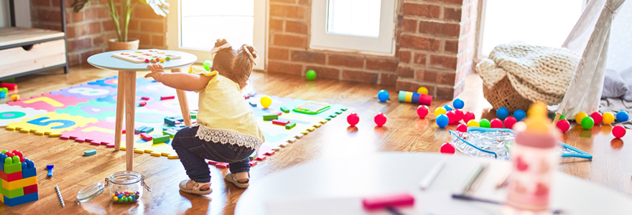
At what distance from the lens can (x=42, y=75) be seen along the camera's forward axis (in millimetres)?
3703

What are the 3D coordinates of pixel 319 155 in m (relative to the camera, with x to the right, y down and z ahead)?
(0.01, 0.20, 2.39)

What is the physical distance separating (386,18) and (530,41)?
3.81 feet

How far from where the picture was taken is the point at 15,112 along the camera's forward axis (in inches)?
111

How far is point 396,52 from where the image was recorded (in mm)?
3777

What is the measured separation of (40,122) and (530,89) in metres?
2.44

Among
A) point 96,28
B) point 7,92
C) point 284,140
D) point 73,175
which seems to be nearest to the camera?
point 73,175

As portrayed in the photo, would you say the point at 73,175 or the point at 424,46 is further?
the point at 424,46

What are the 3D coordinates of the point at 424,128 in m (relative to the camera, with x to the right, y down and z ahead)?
(0.54, 0.11, 2.84)

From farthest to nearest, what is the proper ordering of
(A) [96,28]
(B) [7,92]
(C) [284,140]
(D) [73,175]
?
1. (A) [96,28]
2. (B) [7,92]
3. (C) [284,140]
4. (D) [73,175]

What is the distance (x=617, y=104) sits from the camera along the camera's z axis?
3.26 m

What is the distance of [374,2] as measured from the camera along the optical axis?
12.2 ft

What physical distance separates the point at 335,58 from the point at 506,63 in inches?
50.1

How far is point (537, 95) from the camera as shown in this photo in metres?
2.97

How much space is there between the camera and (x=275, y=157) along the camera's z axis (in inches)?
92.0

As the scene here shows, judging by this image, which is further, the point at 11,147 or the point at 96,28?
the point at 96,28

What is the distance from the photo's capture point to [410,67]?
3.53 m

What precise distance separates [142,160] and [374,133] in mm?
1079

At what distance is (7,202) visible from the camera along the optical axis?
1787 mm

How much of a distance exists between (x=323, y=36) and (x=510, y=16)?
1412mm

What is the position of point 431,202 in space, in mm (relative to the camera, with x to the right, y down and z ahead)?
(179, 147, 876)

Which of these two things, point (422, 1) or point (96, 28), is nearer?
point (422, 1)

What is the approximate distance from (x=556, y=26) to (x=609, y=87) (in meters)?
0.78
